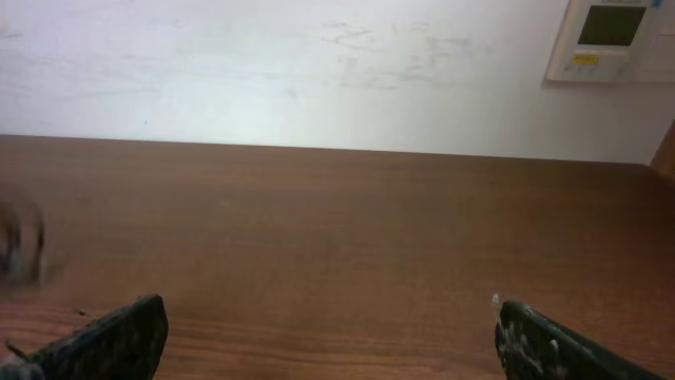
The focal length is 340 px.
- camera depth of point (378,148): 629 millimetres
- distance from camera to point (100,108): 607 millimetres
- point (44,187) camera distance: 472 millimetres
- point (384,292) distance from lens: 329 millimetres
- lens-to-point (369,69) distance: 558 millimetres
- estimated depth of point (219,37): 542 millimetres
- camera-to-point (426,127) distance: 605 millimetres
